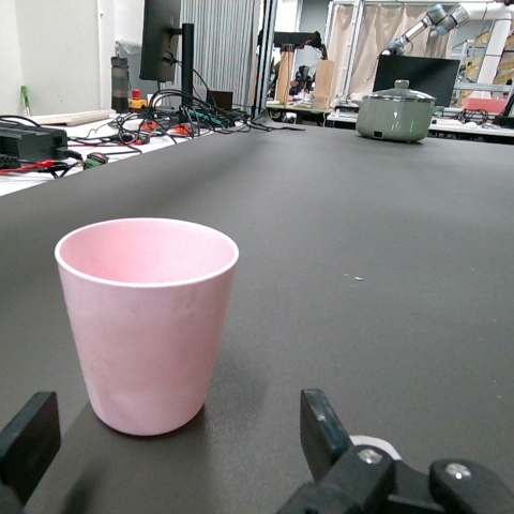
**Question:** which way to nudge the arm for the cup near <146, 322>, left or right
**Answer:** left

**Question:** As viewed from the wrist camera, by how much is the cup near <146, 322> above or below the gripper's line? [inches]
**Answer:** 1.6 up

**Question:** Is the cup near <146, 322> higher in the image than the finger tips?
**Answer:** yes

